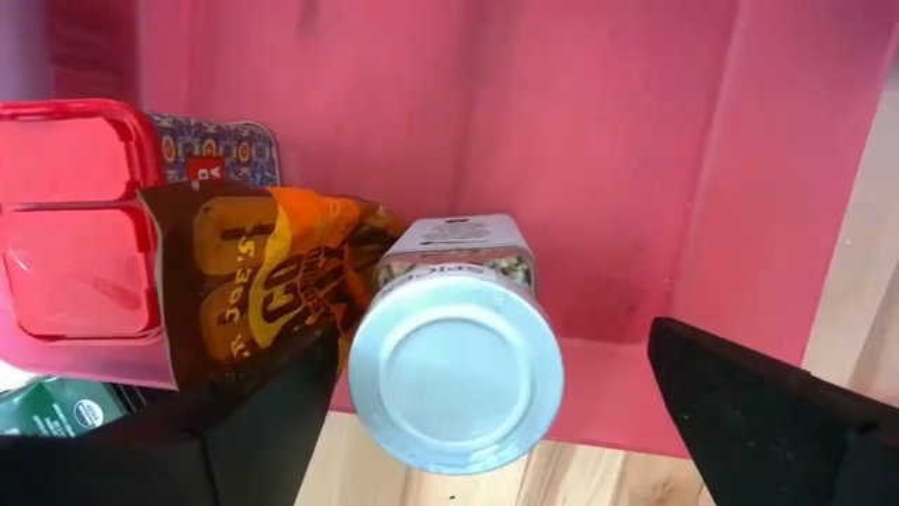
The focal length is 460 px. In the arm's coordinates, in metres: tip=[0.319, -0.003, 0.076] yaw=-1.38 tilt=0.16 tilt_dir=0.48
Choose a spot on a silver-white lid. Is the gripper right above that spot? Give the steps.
Silver-white lid: at (453, 368)
Going straight down, the gripper lands at: (495, 336)
Gap right in the picture ≈ -0.010 m
Gap up in the picture ≈ 0.002 m
Picture right, in the arm's axes = (cos(yaw), sin(yaw)) = (cos(-1.38), sin(-1.38)) = (0.190, -0.982)
Picture up, in the arm's axes = (-sin(yaw), cos(yaw)) = (0.982, 0.190)
Move = gap right · picture right + gap up · picture up = -0.010 · (0.190, -0.982) + 0.002 · (0.982, 0.190) = (0.000, 0.010) m
New position = tip + move = (0.319, -0.003) + (0.000, 0.010) = (0.319, 0.007) m
Length of the move = √(0.000² + 0.010²) = 0.010 m
Lined up (within 0.02 m)? 0.010 < 0.02, so yes
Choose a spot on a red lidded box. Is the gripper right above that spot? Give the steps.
Red lidded box: at (70, 232)
Going straight down, the gripper lands at: (495, 336)
Gap right in the picture ≈ -0.109 m
Gap up in the picture ≈ 0.025 m
Picture right, in the arm's axes = (cos(yaw), sin(yaw)) = (cos(-1.38), sin(-1.38)) = (0.190, -0.982)
Picture up, in the arm's axes = (-sin(yaw), cos(yaw)) = (0.982, 0.190)
Move = gap right · picture right + gap up · picture up = -0.109 · (0.190, -0.982) + 0.025 · (0.982, 0.190) = (0.004, 0.112) m
New position = tip + move = (0.319, -0.003) + (0.004, 0.112) = (0.323, 0.109) m
Length of the move = √(0.004² + 0.112²) = 0.112 m
Lined up (within 0.02 m)? 0.112 ≥ 0.02, so no
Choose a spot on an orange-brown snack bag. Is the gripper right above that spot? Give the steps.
Orange-brown snack bag: at (268, 274)
Going straight down, the gripper lands at: (495, 336)
Gap right in the picture ≈ -0.055 m
Gap up in the picture ≈ 0.016 m
Picture right, in the arm's axes = (cos(yaw), sin(yaw)) = (cos(-1.38), sin(-1.38)) = (0.190, -0.982)
Picture up, in the arm's axes = (-sin(yaw), cos(yaw)) = (0.982, 0.190)
Move = gap right · picture right + gap up · picture up = -0.055 · (0.190, -0.982) + 0.016 · (0.982, 0.190) = (0.005, 0.057) m
New position = tip + move = (0.319, -0.003) + (0.005, 0.057) = (0.324, 0.054) m
Length of the move = √(0.005² + 0.057²) = 0.057 m
Lined up (within 0.02 m)? 0.057 ≥ 0.02, so no
